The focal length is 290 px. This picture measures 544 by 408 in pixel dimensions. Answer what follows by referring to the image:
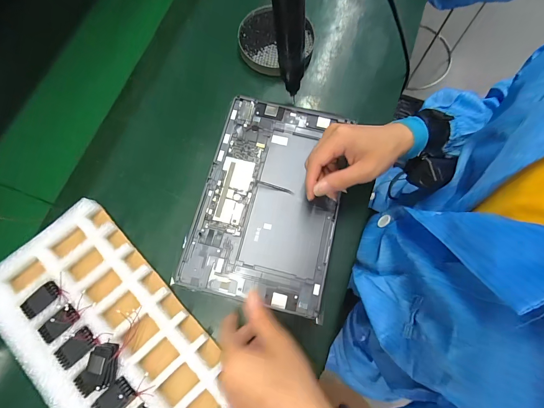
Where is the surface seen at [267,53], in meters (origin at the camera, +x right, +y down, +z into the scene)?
(-0.007, -0.226, 0.432)

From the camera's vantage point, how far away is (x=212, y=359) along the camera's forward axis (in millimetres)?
329

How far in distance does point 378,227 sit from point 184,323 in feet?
0.90

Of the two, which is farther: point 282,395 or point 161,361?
point 161,361

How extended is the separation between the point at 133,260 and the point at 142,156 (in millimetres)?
143

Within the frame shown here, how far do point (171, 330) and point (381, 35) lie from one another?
53.4cm

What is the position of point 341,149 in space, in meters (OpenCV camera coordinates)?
(0.071, -0.056, 0.293)

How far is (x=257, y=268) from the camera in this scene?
1.104 ft

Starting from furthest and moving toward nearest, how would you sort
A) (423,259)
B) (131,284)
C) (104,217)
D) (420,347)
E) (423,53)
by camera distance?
(423,53), (104,217), (131,284), (423,259), (420,347)

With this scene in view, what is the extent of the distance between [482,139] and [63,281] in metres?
0.48

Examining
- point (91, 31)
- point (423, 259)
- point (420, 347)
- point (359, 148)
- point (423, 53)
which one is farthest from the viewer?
point (423, 53)

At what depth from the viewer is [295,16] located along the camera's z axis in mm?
310

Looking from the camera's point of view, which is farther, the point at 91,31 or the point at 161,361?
the point at 91,31

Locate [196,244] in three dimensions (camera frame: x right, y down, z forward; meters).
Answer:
(-0.090, 0.048, 0.339)

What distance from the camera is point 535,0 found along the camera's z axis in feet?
4.35

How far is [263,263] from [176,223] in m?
0.14

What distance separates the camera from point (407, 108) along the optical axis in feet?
3.39

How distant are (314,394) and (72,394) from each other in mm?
257

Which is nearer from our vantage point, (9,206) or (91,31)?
(9,206)

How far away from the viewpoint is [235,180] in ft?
1.19

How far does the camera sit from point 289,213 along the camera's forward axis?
35.3 centimetres

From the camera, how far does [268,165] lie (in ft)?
1.21

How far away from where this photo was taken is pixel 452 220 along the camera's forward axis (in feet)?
0.75
